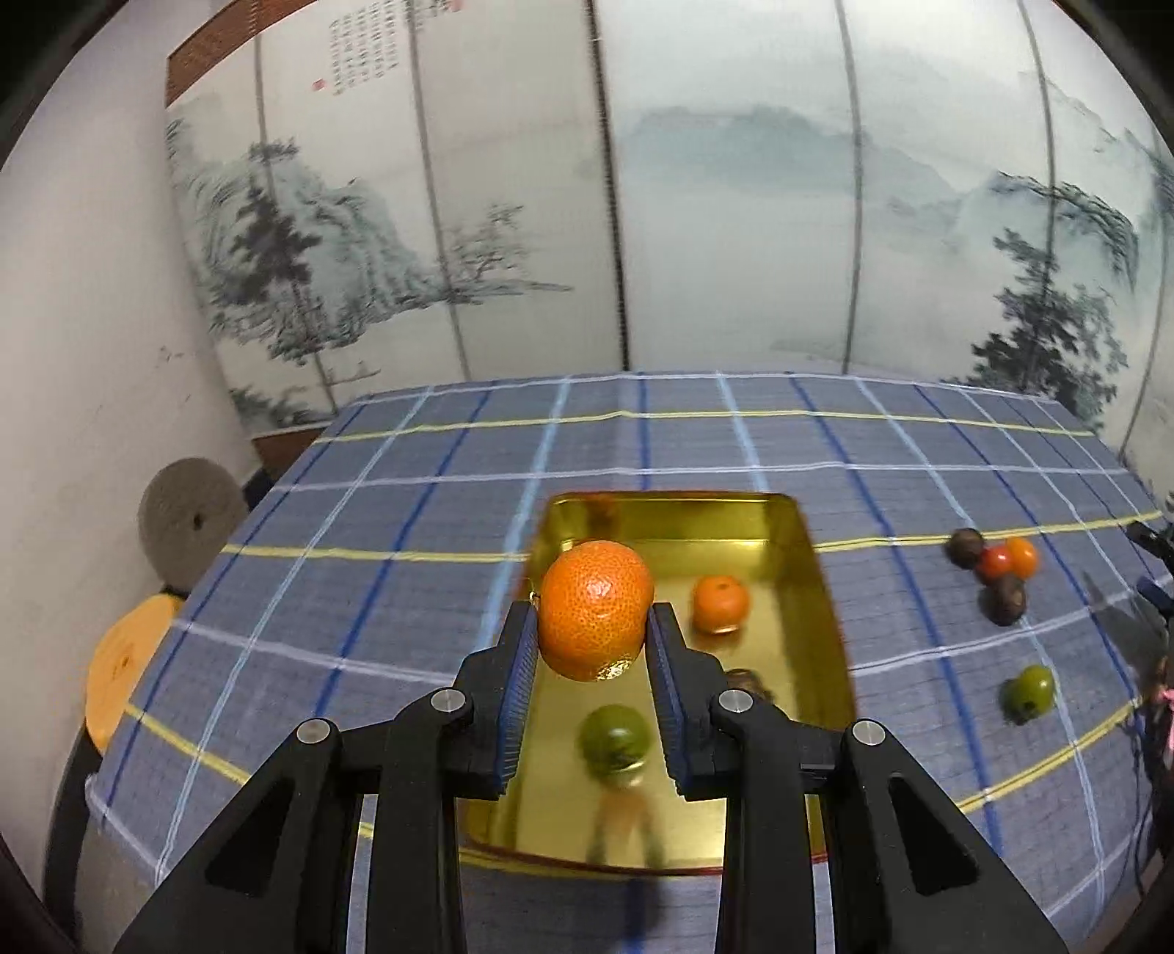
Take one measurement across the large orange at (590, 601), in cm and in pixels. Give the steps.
True span ≈ 3.9 cm
Opposite edges: (574, 680), (603, 540)
Apparent span = √((603 - 574)² + (680 - 540)²) = 143 px
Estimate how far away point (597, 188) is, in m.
0.718
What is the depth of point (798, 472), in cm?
39.4
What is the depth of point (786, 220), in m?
0.694
